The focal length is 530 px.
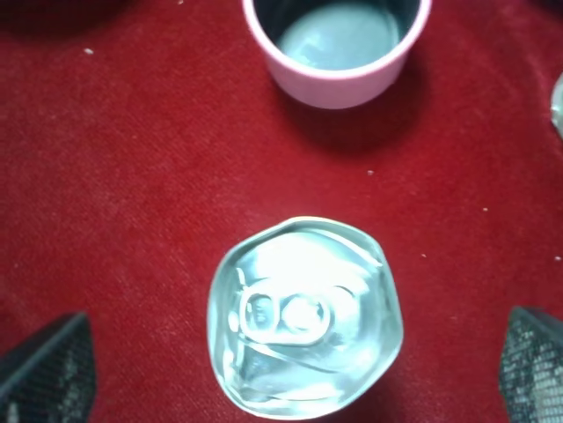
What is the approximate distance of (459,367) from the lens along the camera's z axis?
277mm

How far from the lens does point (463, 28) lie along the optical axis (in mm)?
299

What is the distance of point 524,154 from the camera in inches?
11.36

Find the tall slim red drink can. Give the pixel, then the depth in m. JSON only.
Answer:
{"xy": [303, 327], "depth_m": 0.140}

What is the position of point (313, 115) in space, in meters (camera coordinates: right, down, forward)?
(0.019, -0.056, 0.297)

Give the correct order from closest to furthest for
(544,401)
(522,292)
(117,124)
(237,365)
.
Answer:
1. (544,401)
2. (237,365)
3. (522,292)
4. (117,124)

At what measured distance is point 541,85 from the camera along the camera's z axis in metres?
0.293

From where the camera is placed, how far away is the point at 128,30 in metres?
0.309

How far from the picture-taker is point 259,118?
299 mm

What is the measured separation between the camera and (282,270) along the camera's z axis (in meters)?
0.145

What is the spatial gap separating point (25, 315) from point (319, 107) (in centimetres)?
19.7

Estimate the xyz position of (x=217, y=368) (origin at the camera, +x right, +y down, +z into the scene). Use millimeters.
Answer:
(-17, 41, 144)

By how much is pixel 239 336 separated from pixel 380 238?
161 millimetres

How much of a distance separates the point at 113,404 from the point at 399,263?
17.0cm

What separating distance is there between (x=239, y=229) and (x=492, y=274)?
13.7 centimetres

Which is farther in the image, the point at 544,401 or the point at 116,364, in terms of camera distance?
the point at 116,364

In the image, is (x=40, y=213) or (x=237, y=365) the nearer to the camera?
(x=237, y=365)

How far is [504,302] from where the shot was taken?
0.919 ft
